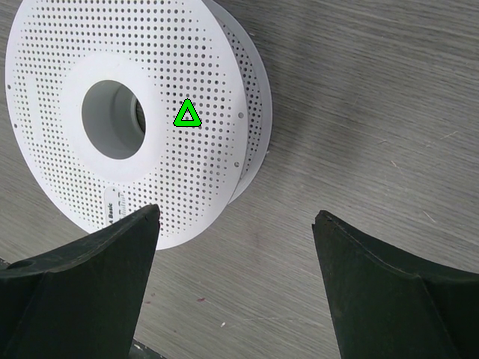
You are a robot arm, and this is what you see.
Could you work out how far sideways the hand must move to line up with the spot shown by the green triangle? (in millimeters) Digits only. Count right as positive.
-31
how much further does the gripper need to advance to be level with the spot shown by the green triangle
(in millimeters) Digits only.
66
